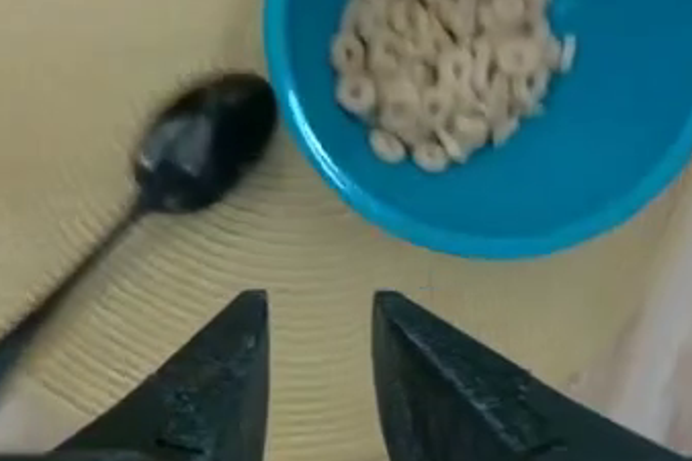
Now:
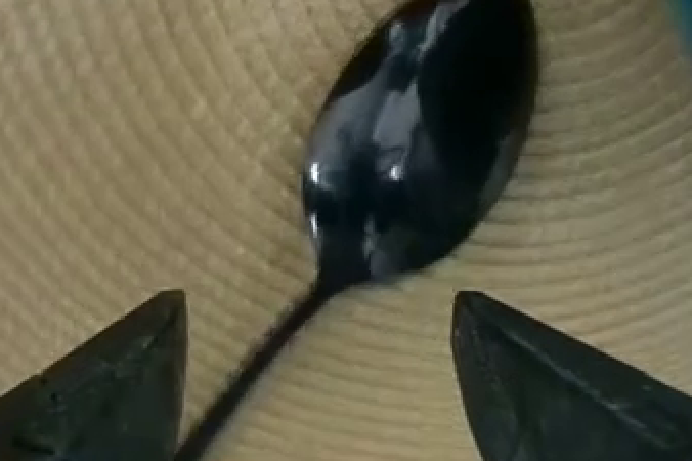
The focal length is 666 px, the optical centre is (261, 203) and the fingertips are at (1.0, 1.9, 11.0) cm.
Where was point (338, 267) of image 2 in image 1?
[150, 203]
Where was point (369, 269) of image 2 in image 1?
[165, 205]
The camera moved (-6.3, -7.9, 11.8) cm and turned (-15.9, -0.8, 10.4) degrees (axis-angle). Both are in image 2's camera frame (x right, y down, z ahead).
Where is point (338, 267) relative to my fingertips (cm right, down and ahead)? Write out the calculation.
Match in image 1: (150, 203)
Lens distortion: small
Without the rotation = (150, 203) rotated by (15.9, 0.8, -10.4) degrees = (140, 35)
Shift in y = 35 − 267 = -232 px
Pixels from centre = 35 − 203 = -168 px
Depth = (focal length × move down − pixels from centre × move ahead) ÷ shift = (666 × (-7.9) − (-168) × 11.8) ÷ (-232) = (-5261.4 − (-1982.4)) ÷ (-232) = -3279 ÷ (-232) = 14.1 cm
Right of the camera = (x − centre x) × depth ÷ focal length = (338 − 261) × 14.1 ÷ 666 = 1.6 cm
Down from the camera = (y − centre y) × depth ÷ focal length = (267 − 203) × 14.1 ÷ 666 = 1.4 cm
From the fingertips = (right, down, depth) − fingertips = (1.6, 1.4, 14.1) − (1.0, 1.9, 11.0) = (0.6, -0.5, 3.1) cm
If I closed now, would that point be between the fingertips? no
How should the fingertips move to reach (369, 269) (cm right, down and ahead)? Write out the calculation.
Match in image 1: (165, 205)
Lens distortion: small
Without the rotation = (165, 205) rotated by (15.9, 0.8, -10.4) degrees = (156, 34)
Shift in y = 34 − 269 = -235 px
Pixels from centre = 34 − 203 = -169 px
Depth = (focal length × move down − pixels from centre × move ahead) ÷ shift = (666 × (-7.9) − (-169) × 11.8) ÷ (-235) = (-5261.4 − (-1994.2)) ÷ (-235) = -3267.2 ÷ (-235) = 13.9 cm
Right of the camera = (x − centre x) × depth ÷ focal length = (369 − 261) × 13.9 ÷ 666 = 2.3 cm
Down from the camera = (y − centre y) × depth ÷ focal length = (269 − 203) × 13.9 ÷ 666 = 1.4 cm
From the fingertips = (right, down, depth) − fingertips = (2.3, 1.4, 13.9) − (1.0, 1.9, 11.0) = (1.3, -0.5, 2.9) cm
If I closed now, would that point be between the fingertips? no
